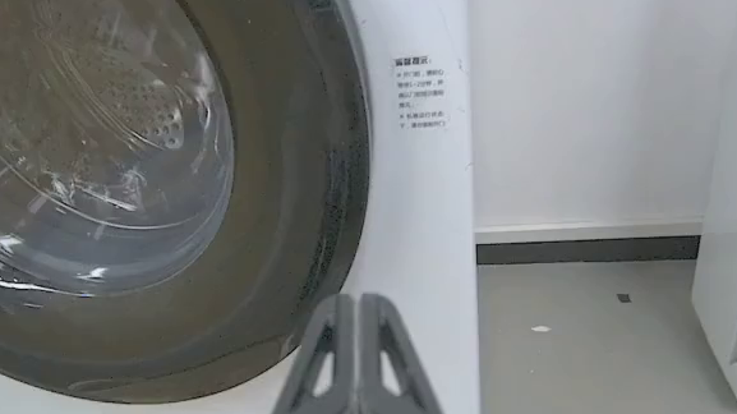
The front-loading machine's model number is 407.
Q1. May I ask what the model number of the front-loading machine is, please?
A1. 407

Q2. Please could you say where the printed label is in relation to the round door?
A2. To the right of the round door, on the white front panel

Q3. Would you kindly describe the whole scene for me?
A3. A white front-loading machine, which looks like a washing machine, fills the left side of the view, with its round door closed and a perforated drum visible through the glass. A grey gripper reaches in from the bottom edge. To the right there is a white wall with a dark strip along its base, and a grey floor with a couple of small bits on it.

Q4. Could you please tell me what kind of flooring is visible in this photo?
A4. The visible flooring is a plain, smooth grey floor.

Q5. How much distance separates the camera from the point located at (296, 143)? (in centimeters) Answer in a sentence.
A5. The distance between the lens and the point located at (296, 143) is 40.2 centimeters.

